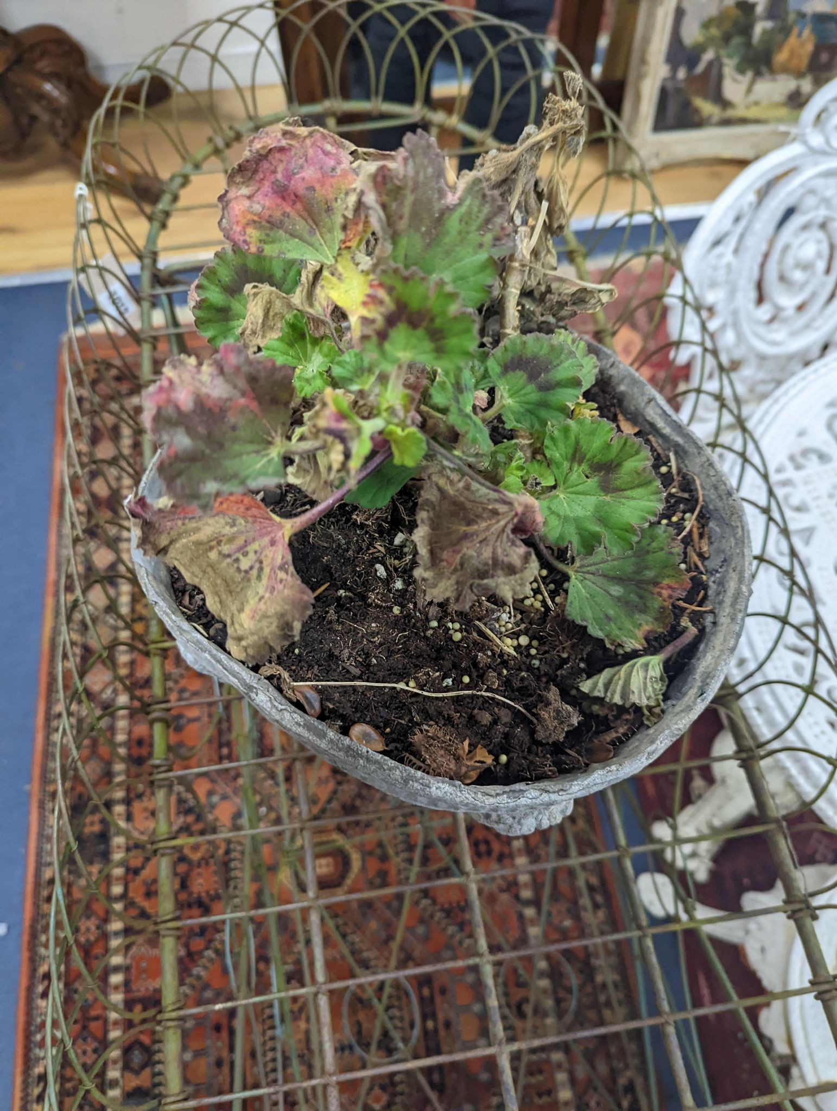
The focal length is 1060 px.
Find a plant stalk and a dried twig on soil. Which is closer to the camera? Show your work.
Plant stalk: at (338, 493), depth ≈ 45.4 cm
Dried twig on soil: at (416, 692), depth ≈ 52.9 cm
Comparison: 45.4 < 52.9
Closer: plant stalk
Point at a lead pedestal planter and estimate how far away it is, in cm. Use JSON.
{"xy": [559, 789], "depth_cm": 49.7}
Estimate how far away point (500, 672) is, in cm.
54.1
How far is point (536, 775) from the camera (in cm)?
52.0
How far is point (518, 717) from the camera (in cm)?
53.4
